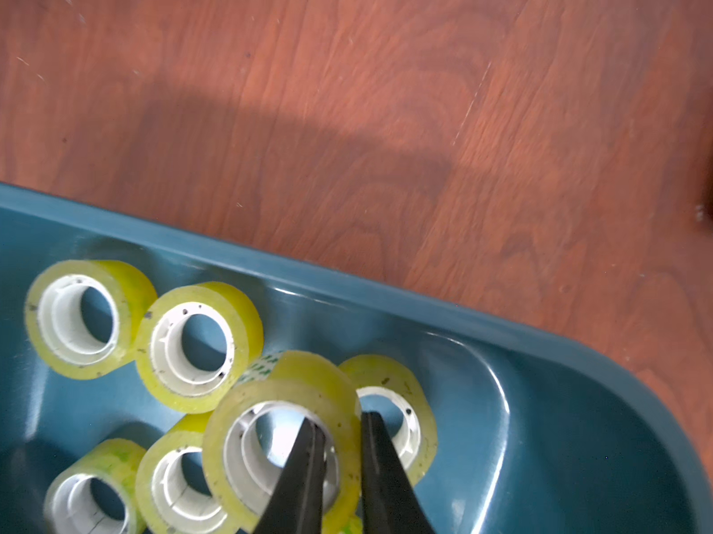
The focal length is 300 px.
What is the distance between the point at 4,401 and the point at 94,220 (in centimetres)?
13.3

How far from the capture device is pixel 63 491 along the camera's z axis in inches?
5.05

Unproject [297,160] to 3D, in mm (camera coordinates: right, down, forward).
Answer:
(-27, -45, 134)

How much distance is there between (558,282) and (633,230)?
1.46 inches

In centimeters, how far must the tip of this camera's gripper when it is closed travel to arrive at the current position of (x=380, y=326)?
4.6

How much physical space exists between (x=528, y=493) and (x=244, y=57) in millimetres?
208

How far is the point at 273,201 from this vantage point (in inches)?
5.33

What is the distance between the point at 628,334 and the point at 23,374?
0.277m

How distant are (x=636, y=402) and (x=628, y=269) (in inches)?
3.56

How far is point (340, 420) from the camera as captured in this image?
0.079 metres

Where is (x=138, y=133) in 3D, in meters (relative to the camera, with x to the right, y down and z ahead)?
(-0.101, -0.058, 0.135)

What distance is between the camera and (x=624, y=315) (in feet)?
0.443

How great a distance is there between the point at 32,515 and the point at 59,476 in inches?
1.43

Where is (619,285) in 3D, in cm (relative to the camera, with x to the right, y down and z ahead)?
(11.5, 0.8, 13.4)

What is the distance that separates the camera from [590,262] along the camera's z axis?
134 millimetres

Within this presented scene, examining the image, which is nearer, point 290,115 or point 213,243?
point 213,243

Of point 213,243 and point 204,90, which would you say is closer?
point 213,243

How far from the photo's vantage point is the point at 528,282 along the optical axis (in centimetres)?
13.5

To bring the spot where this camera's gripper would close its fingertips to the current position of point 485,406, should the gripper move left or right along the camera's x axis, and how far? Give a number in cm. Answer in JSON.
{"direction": "right", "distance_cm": 5.8}

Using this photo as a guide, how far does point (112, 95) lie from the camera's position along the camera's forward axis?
0.440 ft

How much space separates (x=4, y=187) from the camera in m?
0.072

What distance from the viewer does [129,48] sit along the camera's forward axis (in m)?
0.133

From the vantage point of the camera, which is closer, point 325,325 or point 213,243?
point 213,243

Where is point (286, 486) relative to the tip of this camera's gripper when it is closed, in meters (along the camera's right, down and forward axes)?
(-0.012, -0.008, -0.035)

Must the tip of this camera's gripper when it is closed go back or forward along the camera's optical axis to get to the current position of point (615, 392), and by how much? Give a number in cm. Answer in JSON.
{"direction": "back", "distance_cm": 2.7}
